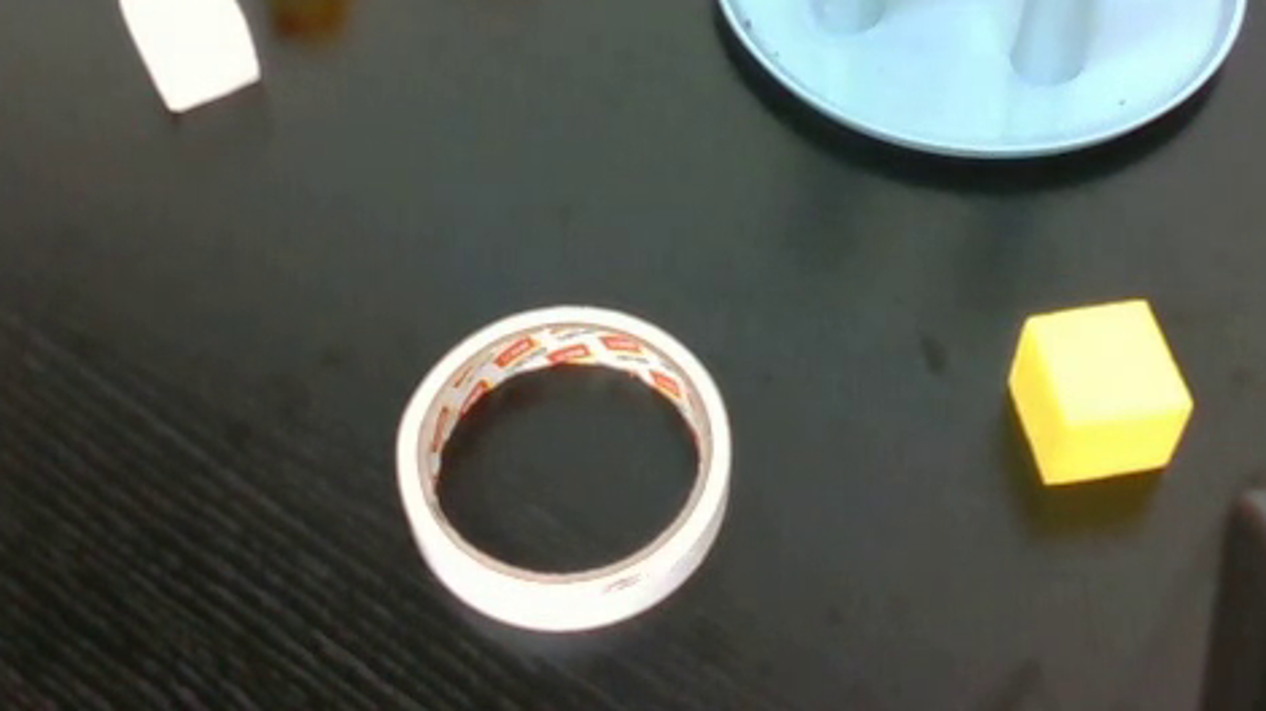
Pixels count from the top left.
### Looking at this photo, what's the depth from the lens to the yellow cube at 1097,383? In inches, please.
Approx. 17.2 in.

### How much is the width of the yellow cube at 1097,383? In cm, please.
Approx. 4.7 cm.

